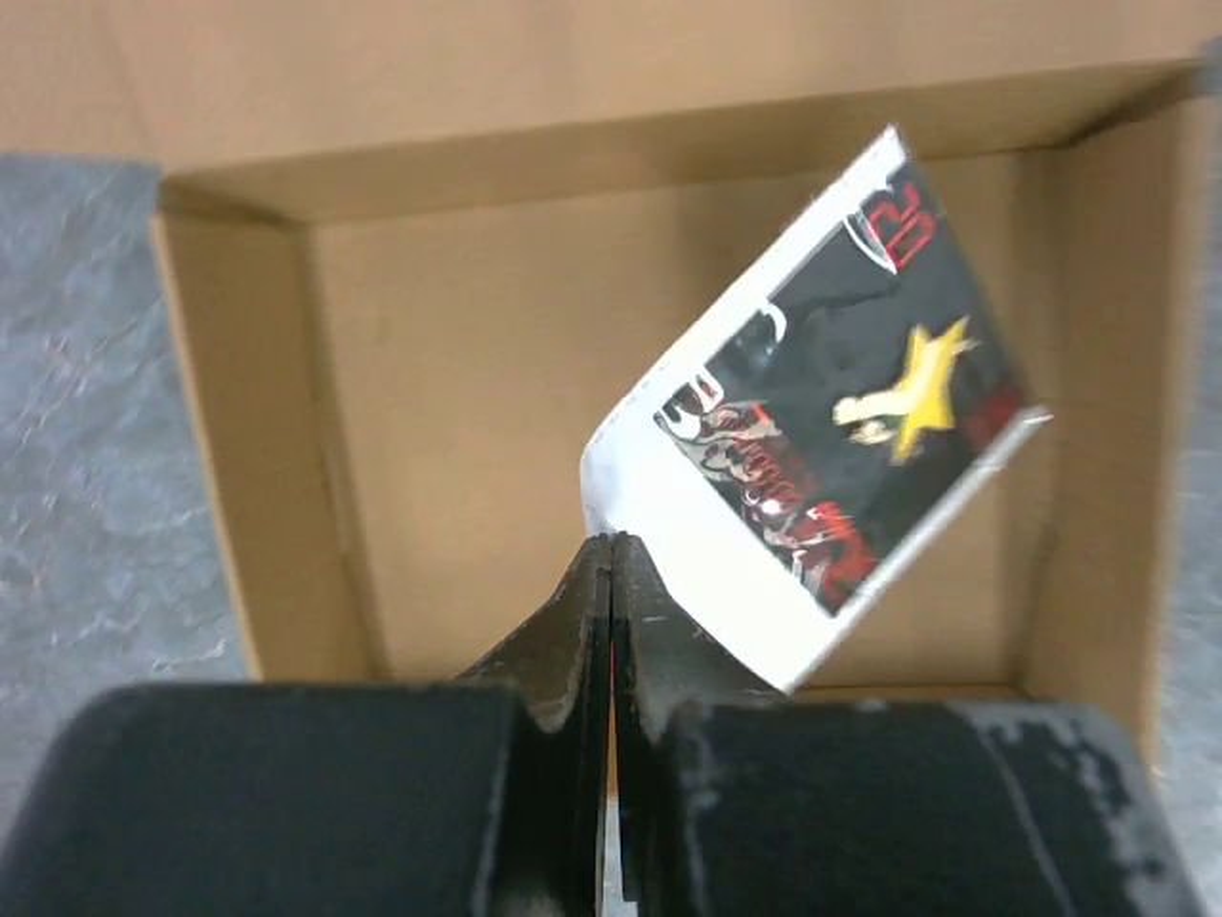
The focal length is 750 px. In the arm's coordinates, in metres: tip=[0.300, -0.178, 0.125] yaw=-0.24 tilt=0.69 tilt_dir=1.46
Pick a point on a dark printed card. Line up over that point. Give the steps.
Dark printed card: at (863, 390)
Where the gripper would land: (651, 455)
Offset right in the image ~ 0.054 m
Offset up in the image ~ 0.030 m
Image right, in the arm's axes = (cos(yaw), sin(yaw)) = (cos(-0.24), sin(-0.24)) = (0.971, -0.238)
Image up, in the arm's axes = (-sin(yaw), cos(yaw)) = (0.238, 0.971)
Move = offset right * image right + offset up * image up = 0.054 * (0.971, -0.238) + 0.030 * (0.238, 0.971) = (0.060, 0.016) m
New position = tip + move = (0.300, -0.178) + (0.060, 0.016) = (0.360, -0.162) m
Distance to move = sqrt(0.060**2 + 0.016**2) = 0.062 m
Already lined up (within 0.02 m)? 0.062 >= 0.02, so no
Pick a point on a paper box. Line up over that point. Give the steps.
Paper box: at (443, 220)
Where the gripper would land: (651, 455)
Offset right in the image ~ -0.069 m
Offset up in the image ~ 0.079 m
Image right, in the arm's axes = (cos(yaw), sin(yaw)) = (cos(-0.24), sin(-0.24)) = (0.971, -0.238)
Image up, in the arm's axes = (-sin(yaw), cos(yaw)) = (0.238, 0.971)
Move = offset right * image right + offset up * image up = -0.069 * (0.971, -0.238) + 0.079 * (0.238, 0.971) = (-0.048, 0.093) m
New position = tip + move = (0.300, -0.178) + (-0.048, 0.093) = (0.252, -0.085) m
Distance to move = sqrt((-0.048)**2 + 0.093**2) = 0.105 m
Already lined up (within 0.02 m)? 0.105 >= 0.02, so no
